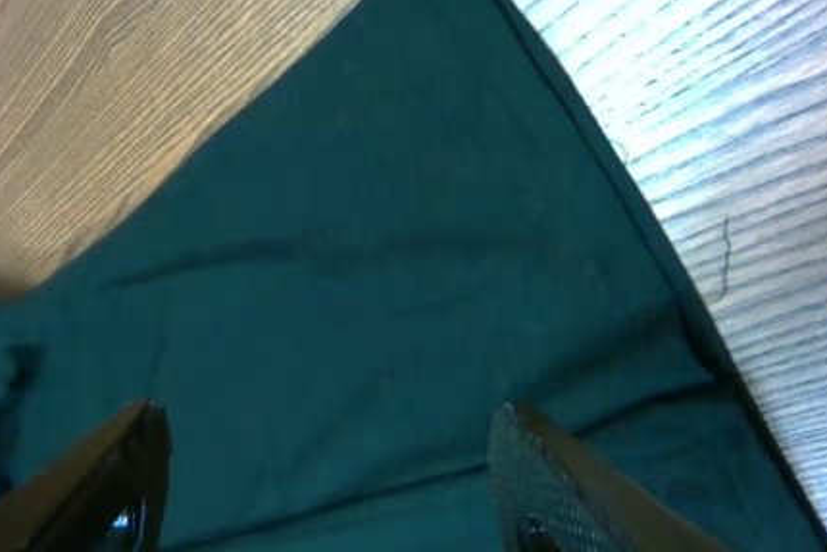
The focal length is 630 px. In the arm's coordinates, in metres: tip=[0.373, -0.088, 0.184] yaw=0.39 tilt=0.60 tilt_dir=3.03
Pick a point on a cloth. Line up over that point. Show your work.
Cloth: at (395, 266)
Spot straight below the gripper: (569, 228)
Offset right in the picture: about -0.079 m
Offset up in the picture: about -0.027 m
Picture right, in the arm's axes = (cos(yaw), sin(yaw)) = (cos(0.39), sin(0.39)) = (0.925, 0.380)
Picture up, in the arm's axes = (-sin(yaw), cos(yaw)) = (-0.380, 0.925)
Move = offset right * picture right + offset up * picture up = -0.079 * (0.925, 0.380) + (-0.027) * (-0.380, 0.925) = (-0.063, -0.055) m
New position = tip + move = (0.373, -0.088) + (-0.063, -0.055) = (0.310, -0.143) m
Distance to move = sqrt((-0.063)^2 + (-0.055)^2) = 0.084 m
Lined up already (within 0.02 m)? 0.084 >= 0.02, so no
